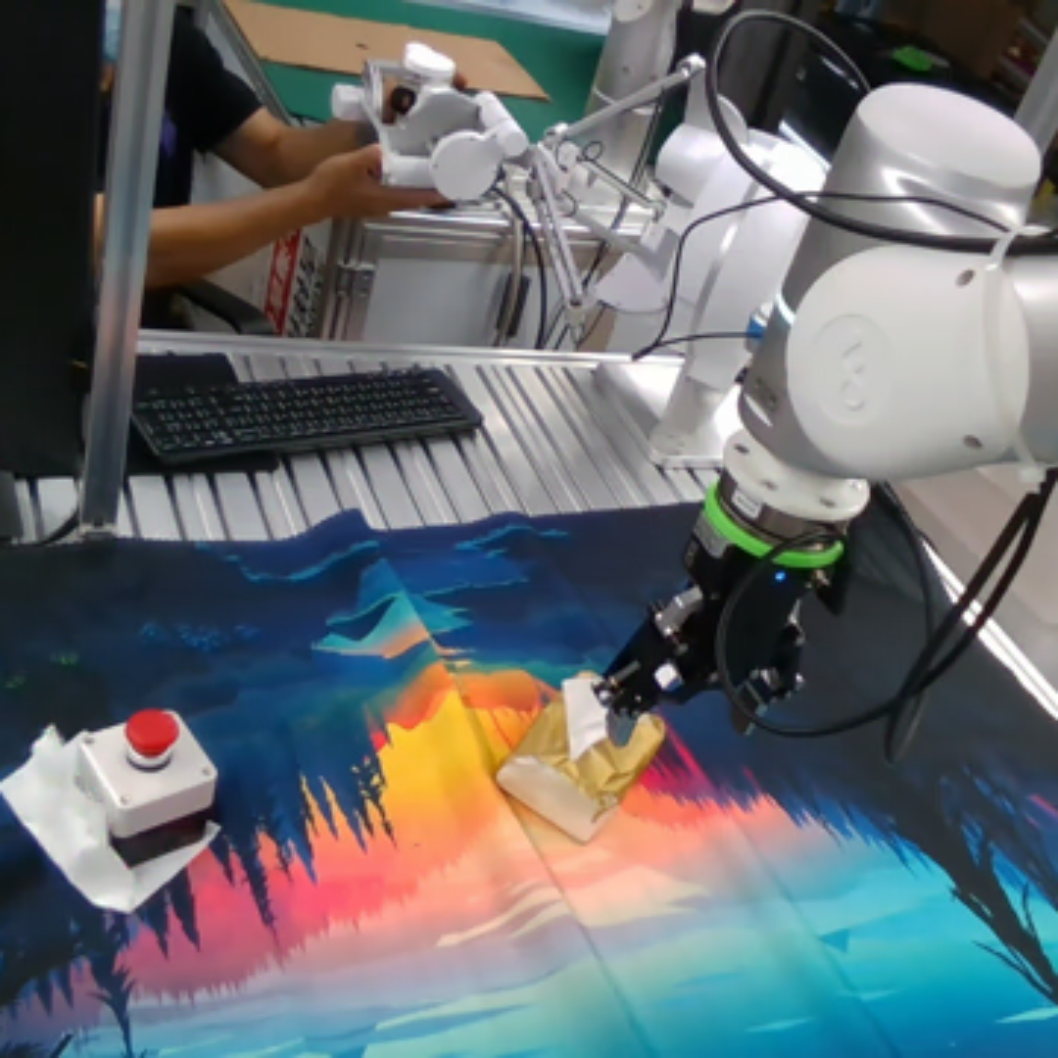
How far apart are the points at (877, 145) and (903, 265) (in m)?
0.145
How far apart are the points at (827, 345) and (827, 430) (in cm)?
3.6
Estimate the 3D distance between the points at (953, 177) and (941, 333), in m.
0.138
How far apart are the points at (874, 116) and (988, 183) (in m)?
0.073
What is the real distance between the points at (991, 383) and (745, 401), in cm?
26.4
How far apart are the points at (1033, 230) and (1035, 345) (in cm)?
13.2
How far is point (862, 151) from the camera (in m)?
0.666
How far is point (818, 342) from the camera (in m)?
0.567
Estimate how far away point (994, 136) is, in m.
0.631
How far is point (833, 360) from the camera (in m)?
0.562
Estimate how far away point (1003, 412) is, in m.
0.509
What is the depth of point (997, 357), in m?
0.504
